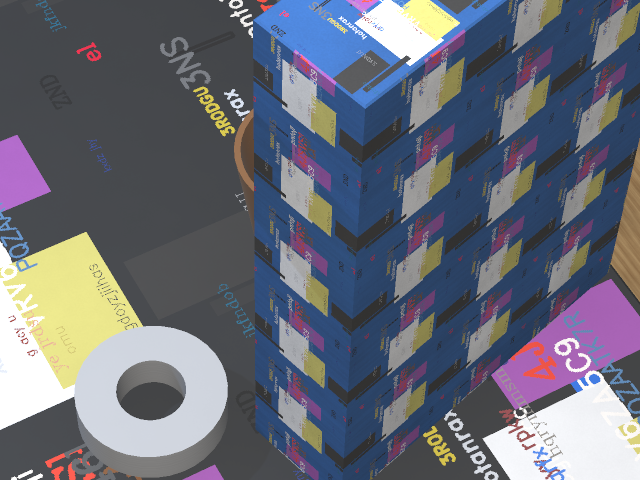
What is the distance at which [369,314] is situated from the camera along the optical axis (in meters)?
0.850

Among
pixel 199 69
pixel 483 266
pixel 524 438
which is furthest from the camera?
pixel 199 69

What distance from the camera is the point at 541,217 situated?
0.927m

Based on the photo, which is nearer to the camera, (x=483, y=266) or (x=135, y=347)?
(x=483, y=266)

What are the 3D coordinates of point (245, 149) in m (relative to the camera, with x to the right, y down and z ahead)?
(-0.035, -0.042, 0.996)

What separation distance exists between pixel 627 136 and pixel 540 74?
0.128 m

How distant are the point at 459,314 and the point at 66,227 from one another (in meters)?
0.228

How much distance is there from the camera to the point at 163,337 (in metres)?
0.994

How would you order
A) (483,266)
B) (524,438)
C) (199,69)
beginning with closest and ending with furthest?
(483,266) → (524,438) → (199,69)

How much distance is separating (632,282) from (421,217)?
1.143 meters

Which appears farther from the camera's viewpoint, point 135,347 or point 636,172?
point 636,172

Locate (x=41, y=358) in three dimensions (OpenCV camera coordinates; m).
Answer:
(-0.131, 0.056, 1.009)

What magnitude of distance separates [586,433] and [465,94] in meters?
0.259

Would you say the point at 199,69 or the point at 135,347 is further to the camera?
the point at 199,69

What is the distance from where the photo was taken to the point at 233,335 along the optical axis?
3.342ft

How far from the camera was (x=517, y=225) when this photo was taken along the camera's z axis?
2.989 feet

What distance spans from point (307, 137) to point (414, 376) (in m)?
0.188

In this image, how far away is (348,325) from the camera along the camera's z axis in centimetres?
84.6

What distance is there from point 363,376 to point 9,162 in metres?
0.274

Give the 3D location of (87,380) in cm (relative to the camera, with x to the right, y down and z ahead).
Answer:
(-10.7, 6.4, 98.0)

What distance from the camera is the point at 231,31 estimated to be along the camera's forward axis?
112.9 cm

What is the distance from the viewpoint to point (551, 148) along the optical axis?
885 millimetres

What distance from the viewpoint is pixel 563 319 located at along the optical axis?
3.372 ft
